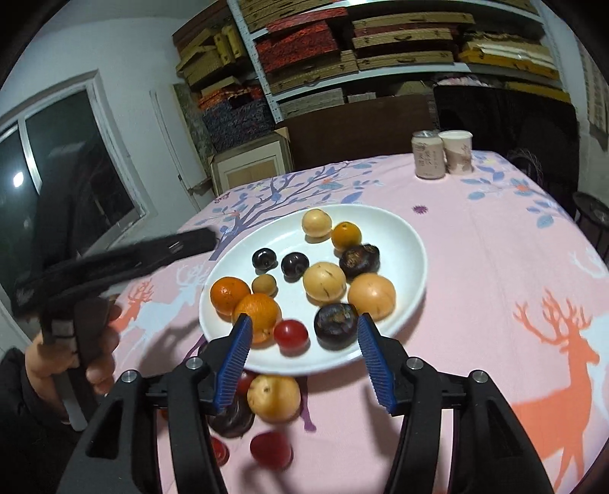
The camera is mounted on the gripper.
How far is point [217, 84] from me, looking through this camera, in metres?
1.265 m
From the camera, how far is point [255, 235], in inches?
13.5 in
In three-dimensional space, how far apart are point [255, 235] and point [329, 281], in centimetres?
16.7 cm
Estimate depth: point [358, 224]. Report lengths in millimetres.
313 mm
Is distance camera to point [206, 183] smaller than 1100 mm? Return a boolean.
false
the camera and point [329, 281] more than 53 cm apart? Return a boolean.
false
